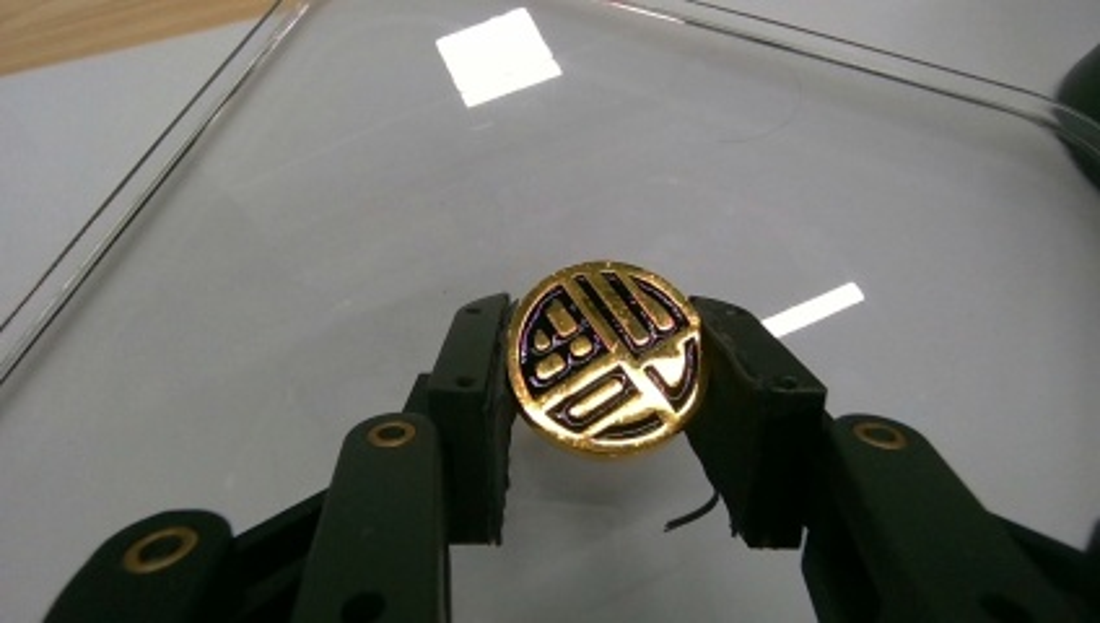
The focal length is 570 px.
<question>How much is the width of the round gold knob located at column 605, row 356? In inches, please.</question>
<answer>approximately 1.2 inches</answer>
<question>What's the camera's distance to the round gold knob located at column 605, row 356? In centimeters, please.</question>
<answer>approximately 8.6 centimeters</answer>
